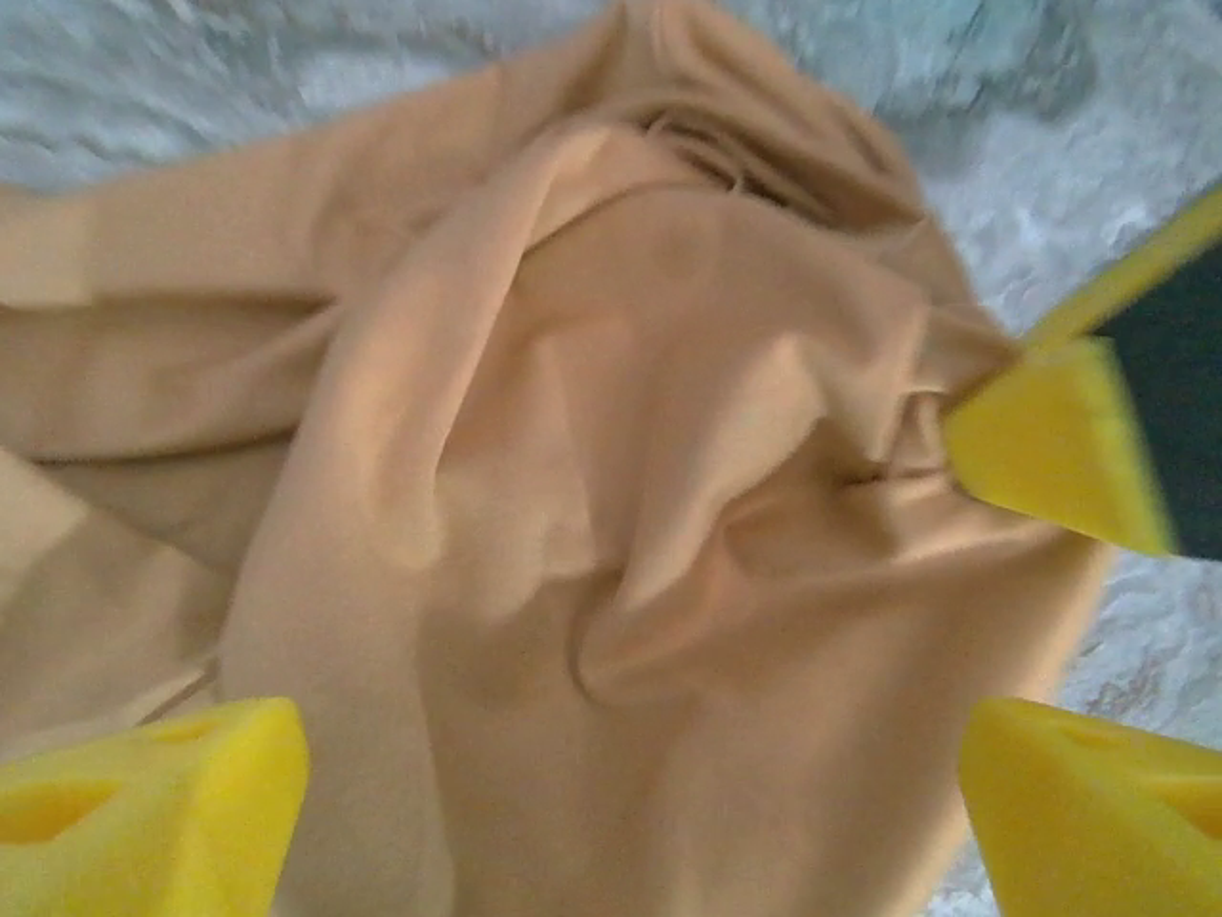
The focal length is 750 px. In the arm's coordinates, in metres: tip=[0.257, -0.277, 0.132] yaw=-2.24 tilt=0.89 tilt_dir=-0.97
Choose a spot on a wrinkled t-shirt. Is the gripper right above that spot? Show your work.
Wrinkled t-shirt: pixel (575, 440)
Where the gripper would land: (497, 753)
Offset right in the picture ≈ 0.005 m
Offset up in the picture ≈ 0.063 m
Picture right, in the arm's axes = (cos(yaw), sin(yaw)) = (cos(-2.24), sin(-2.24)) = (-0.620, -0.784)
Picture up, in the arm's axes = (-sin(yaw), cos(yaw)) = (0.784, -0.620)
Move = offset right * picture right + offset up * picture up = 0.005 * (-0.620, -0.784) + 0.063 * (0.784, -0.620) = (0.046, -0.043) m
Goal = tip + move = (0.257, -0.277) + (0.046, -0.043) = (0.303, -0.320) m
Distance to move = sqrt(0.046^2 + (-0.043)^2) = 0.063 m
Lined up (within 0.02 m)? 0.063 >= 0.02, so no
